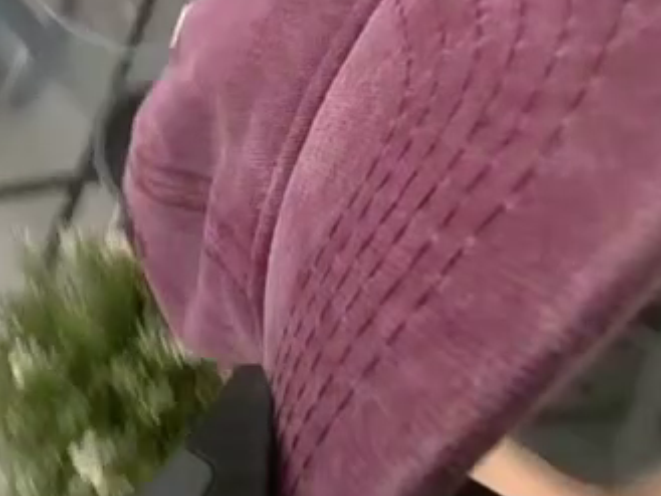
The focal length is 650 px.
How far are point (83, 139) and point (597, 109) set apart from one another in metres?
2.507

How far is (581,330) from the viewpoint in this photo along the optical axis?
6.7cm

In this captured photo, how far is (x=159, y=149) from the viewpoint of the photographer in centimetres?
15.3

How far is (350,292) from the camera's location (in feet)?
0.295

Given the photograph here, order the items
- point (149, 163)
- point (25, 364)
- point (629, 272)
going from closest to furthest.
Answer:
point (629, 272) < point (149, 163) < point (25, 364)

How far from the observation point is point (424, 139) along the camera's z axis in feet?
0.297

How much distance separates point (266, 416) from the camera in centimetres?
8.4

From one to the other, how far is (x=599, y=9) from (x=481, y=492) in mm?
53

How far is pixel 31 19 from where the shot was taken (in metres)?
2.769

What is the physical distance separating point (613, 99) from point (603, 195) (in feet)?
0.035

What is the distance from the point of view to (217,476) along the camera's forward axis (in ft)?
0.214

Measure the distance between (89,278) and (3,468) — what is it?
0.374ft

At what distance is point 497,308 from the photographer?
0.072m

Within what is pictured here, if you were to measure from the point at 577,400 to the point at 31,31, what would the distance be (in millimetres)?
3012

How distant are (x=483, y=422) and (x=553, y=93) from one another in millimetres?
37

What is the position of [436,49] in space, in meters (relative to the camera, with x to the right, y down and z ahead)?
(0.014, -0.027, 0.095)

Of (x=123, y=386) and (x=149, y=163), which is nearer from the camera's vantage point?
(x=149, y=163)

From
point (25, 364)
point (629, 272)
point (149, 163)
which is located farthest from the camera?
point (25, 364)

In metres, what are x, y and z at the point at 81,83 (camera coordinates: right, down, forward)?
(-1.025, -0.680, 2.585)

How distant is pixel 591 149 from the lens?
73 millimetres

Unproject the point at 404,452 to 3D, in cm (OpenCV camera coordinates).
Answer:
(0.7, 2.1, 6.8)

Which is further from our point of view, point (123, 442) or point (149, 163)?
point (123, 442)
